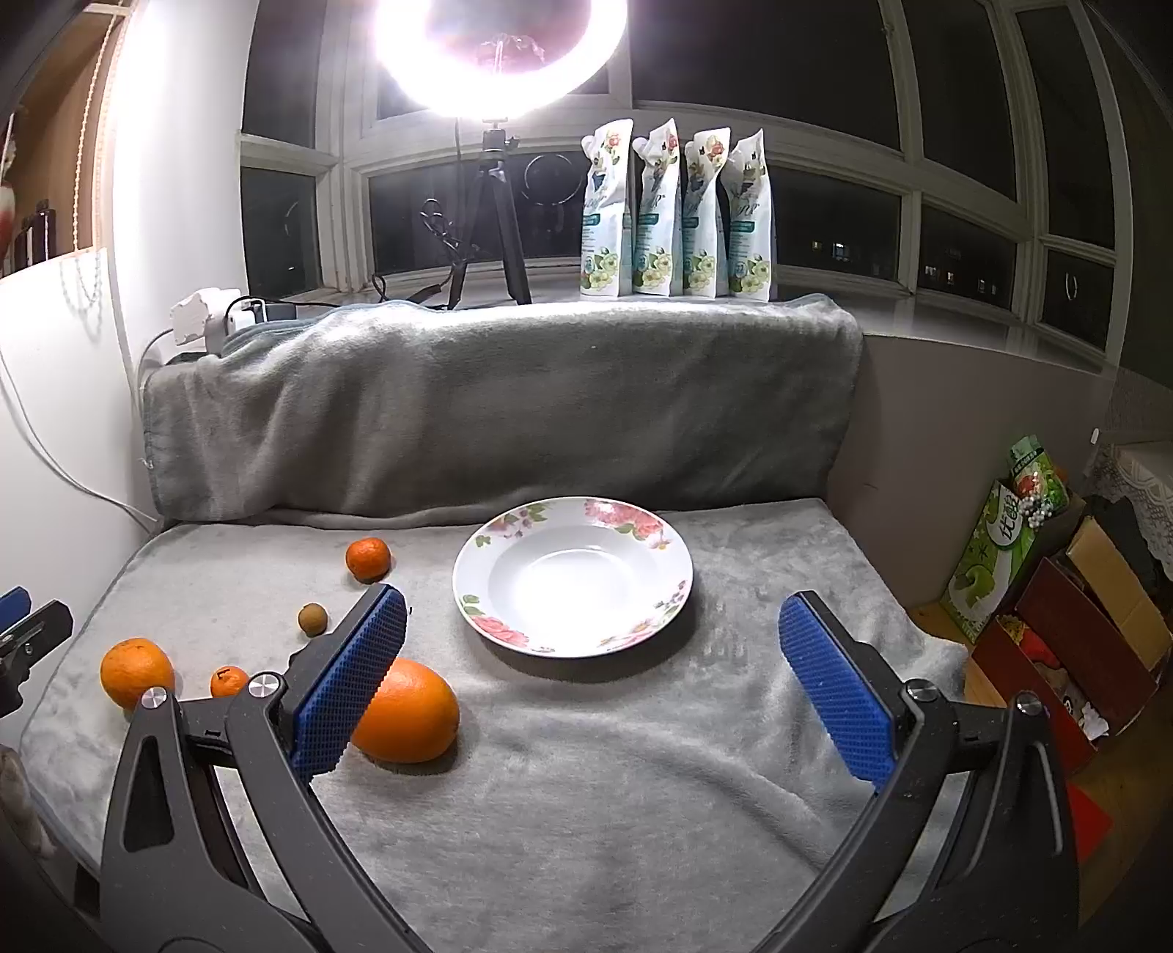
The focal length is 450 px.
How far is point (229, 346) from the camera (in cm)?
34.0
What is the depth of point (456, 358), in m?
0.36
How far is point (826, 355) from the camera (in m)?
0.37
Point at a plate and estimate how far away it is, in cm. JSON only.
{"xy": [470, 587], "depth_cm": 31.8}
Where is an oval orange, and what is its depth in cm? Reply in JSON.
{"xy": [411, 712], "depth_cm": 19.8}
